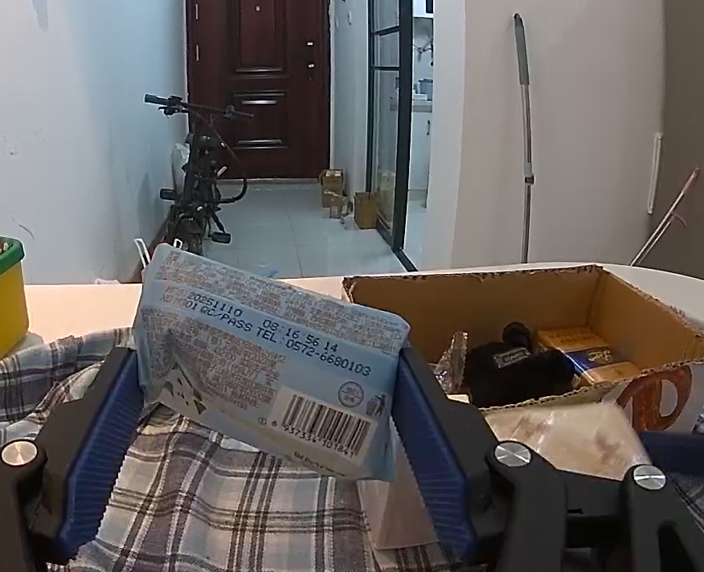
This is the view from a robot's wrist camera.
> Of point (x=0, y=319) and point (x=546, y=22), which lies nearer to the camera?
point (x=0, y=319)
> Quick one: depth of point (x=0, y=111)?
83.5 centimeters
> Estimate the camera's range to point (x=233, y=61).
366.3 centimeters
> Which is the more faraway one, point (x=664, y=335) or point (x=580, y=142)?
point (x=580, y=142)
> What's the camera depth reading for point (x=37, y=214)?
108.3 centimeters
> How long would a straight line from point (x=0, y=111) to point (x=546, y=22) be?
166.5 centimeters
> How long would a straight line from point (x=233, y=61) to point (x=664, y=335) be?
403.0 centimeters
